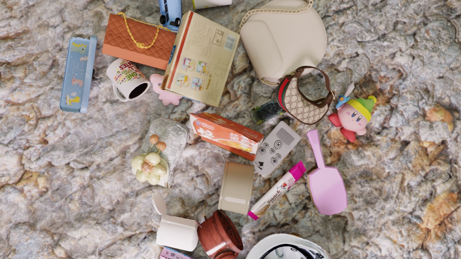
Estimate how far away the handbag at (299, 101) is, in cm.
86.1
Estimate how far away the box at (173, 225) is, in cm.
85.2
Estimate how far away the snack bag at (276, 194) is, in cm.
87.5
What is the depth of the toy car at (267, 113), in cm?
90.1
